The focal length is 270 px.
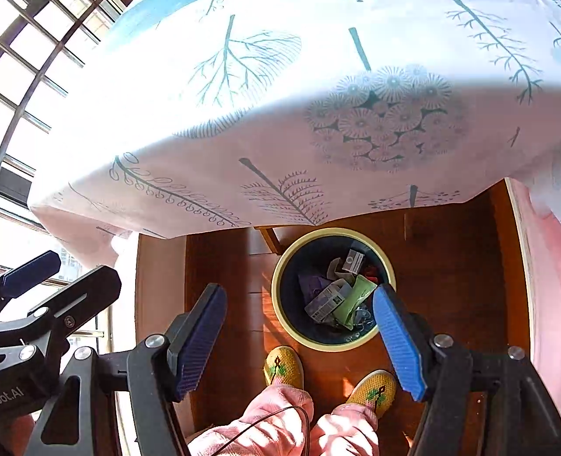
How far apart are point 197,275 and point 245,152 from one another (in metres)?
0.787

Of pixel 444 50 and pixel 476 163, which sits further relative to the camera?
pixel 476 163

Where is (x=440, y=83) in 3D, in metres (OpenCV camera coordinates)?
(0.074, -0.068, 0.096)

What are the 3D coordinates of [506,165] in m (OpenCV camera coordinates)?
(0.169, -0.045, 0.144)

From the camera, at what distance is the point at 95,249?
14.45 inches

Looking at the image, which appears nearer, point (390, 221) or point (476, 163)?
point (476, 163)

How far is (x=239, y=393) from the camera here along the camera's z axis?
74.1 cm

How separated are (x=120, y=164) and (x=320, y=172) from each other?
0.149 m

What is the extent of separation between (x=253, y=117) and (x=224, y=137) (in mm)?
23

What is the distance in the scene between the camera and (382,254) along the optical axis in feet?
1.542

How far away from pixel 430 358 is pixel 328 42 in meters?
0.156

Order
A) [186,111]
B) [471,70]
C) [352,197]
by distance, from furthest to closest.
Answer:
[352,197]
[186,111]
[471,70]

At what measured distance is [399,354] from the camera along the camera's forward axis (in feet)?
0.266

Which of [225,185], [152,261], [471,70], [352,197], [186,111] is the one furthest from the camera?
[152,261]

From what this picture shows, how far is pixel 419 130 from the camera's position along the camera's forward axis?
124 mm

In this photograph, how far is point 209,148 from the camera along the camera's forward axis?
0.155m

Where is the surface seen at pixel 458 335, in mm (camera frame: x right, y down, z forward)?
(463, 293, 553)

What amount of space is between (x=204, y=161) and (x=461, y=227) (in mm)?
711

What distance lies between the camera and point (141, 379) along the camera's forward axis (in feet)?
0.193

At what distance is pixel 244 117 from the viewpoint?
0.431 feet

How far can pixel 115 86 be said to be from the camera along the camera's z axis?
0.212m

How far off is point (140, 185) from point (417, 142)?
20.5 cm
